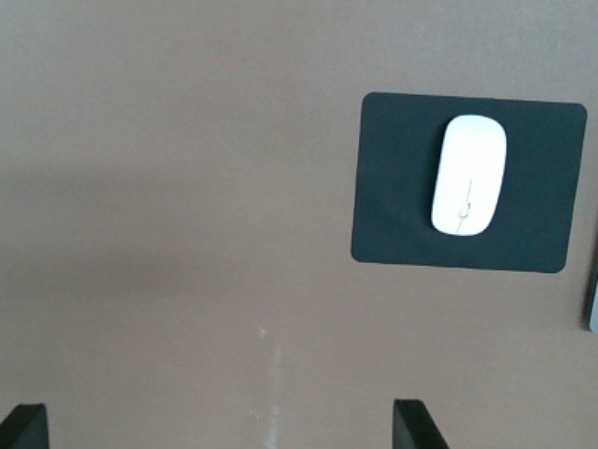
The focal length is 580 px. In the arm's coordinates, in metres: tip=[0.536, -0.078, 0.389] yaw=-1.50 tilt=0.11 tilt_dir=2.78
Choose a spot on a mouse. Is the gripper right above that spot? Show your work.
Mouse: at (474, 141)
Where the gripper would land: (269, 177)
Gap right in the image: about 0.184 m
Gap up in the image: about 0.035 m
Image right, in the arm's axes = (cos(yaw), sin(yaw)) = (cos(-1.50), sin(-1.50)) = (0.071, -0.997)
Image up, in the arm's axes = (-sin(yaw), cos(yaw)) = (0.997, 0.071)
Move = gap right * image right + gap up * image up = 0.184 * (0.071, -0.997) + 0.035 * (0.997, 0.071) = (0.048, -0.181) m
New position = tip + move = (0.536, -0.078) + (0.048, -0.181) = (0.584, -0.259) m
Length of the move = sqrt(0.048^2 + (-0.181)^2) = 0.187 m
Lined up (within 0.02 m)? 0.187 >= 0.02, so no
